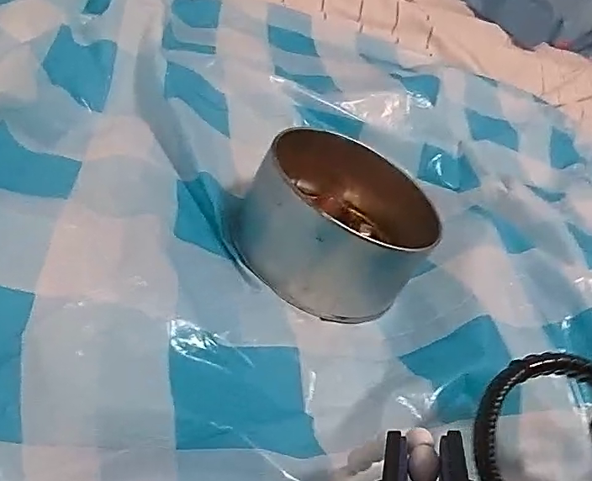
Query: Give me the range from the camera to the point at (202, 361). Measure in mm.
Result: approximately 189 millimetres
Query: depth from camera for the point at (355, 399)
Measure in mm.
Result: approximately 203 millimetres
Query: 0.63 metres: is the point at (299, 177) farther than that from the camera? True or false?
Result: false
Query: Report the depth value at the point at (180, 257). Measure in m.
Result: approximately 0.225 metres
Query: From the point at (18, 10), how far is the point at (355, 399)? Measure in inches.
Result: approximately 12.9 inches
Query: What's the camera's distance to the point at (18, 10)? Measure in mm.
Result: approximately 294 millimetres
